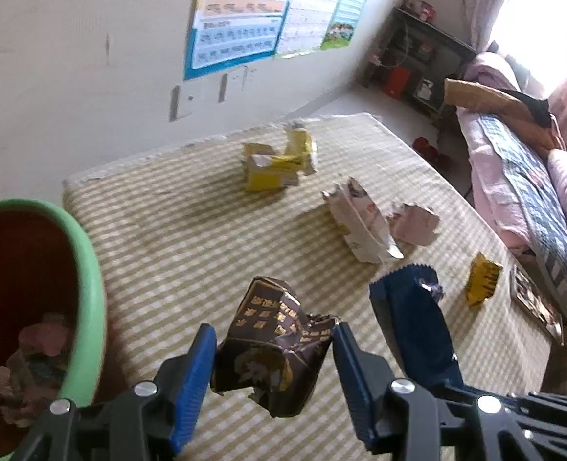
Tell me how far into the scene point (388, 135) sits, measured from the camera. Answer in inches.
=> 20.9 inches.
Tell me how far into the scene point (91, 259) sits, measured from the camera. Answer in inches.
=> 7.3 inches.
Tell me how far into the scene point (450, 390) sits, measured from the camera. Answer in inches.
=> 5.2 inches.
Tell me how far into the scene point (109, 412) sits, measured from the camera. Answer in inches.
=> 2.6 inches.
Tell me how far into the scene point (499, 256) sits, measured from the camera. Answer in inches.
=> 15.5 inches.
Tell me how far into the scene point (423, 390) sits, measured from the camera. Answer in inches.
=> 2.7 inches.
